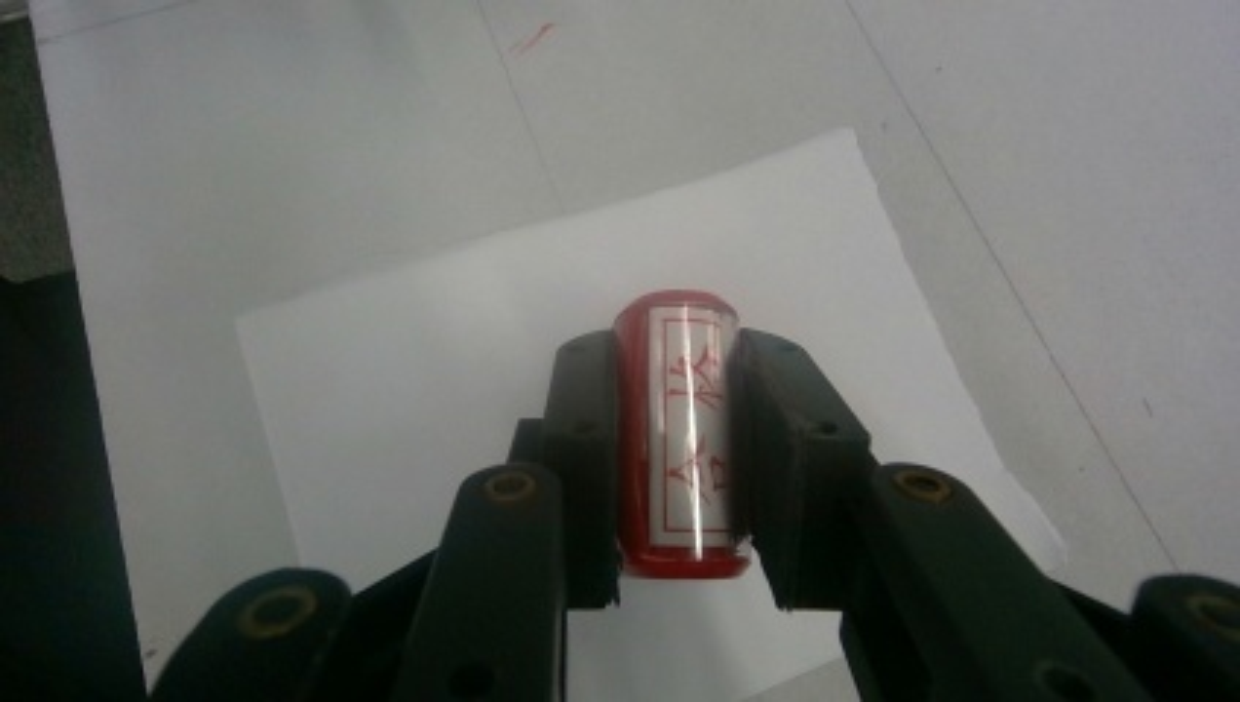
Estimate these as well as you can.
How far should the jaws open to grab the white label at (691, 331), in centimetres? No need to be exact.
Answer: 1 cm
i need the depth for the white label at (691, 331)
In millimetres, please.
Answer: 94 mm
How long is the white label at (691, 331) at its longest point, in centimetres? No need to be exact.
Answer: 3 cm
